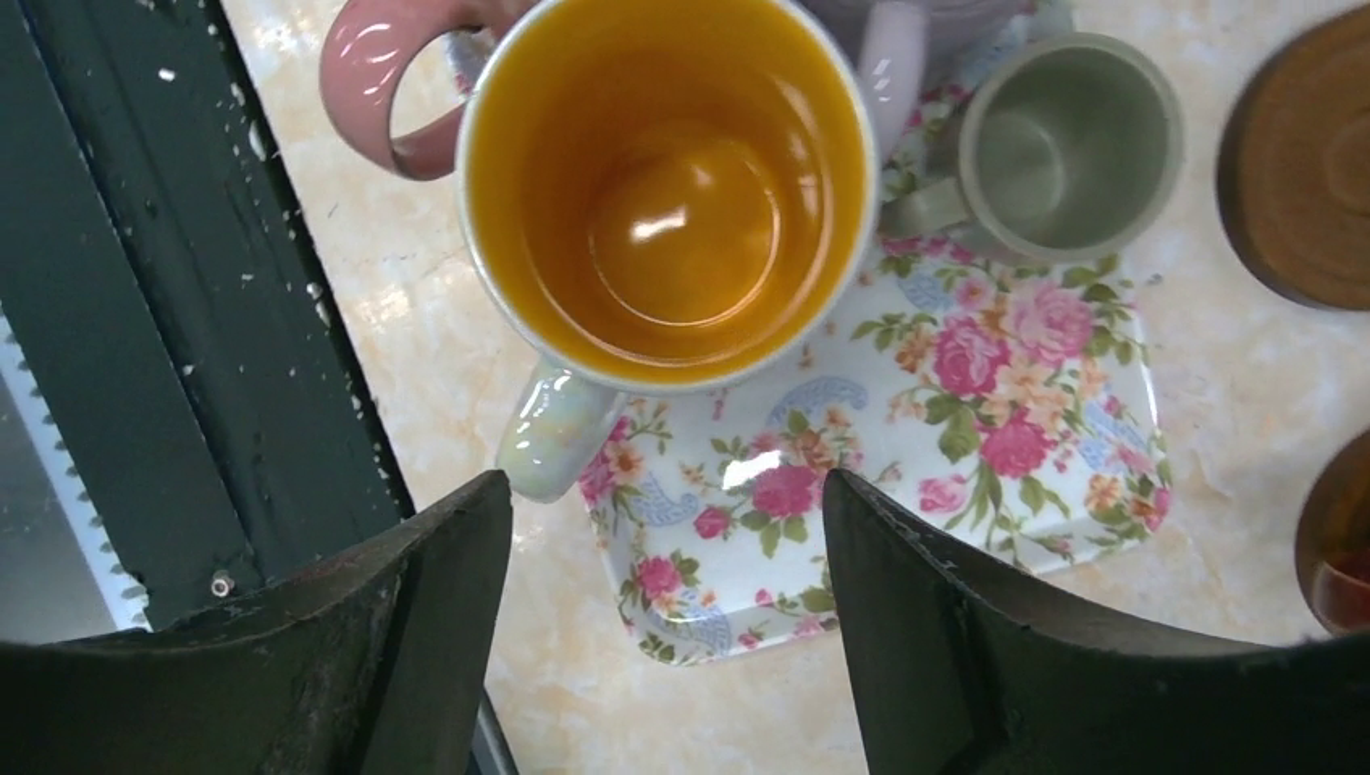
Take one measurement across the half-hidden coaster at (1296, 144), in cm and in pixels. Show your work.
Real size: about 9.1 cm
Edge pixels: (1294, 42), (1294, 299)
Size in pixels = 299 - 42 = 257 px
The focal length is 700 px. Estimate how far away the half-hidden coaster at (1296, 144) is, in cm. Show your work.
Depth = focal length * real size / size in pixels = 700 * 9.1 / 257 = 24.8 cm
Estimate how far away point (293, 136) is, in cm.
26.1
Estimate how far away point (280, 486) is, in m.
0.275
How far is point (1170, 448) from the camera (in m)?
0.274
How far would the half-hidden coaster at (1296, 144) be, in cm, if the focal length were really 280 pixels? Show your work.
Depth = focal length * real size / size in pixels = 280 * 9.1 / 257 = 9.9 cm
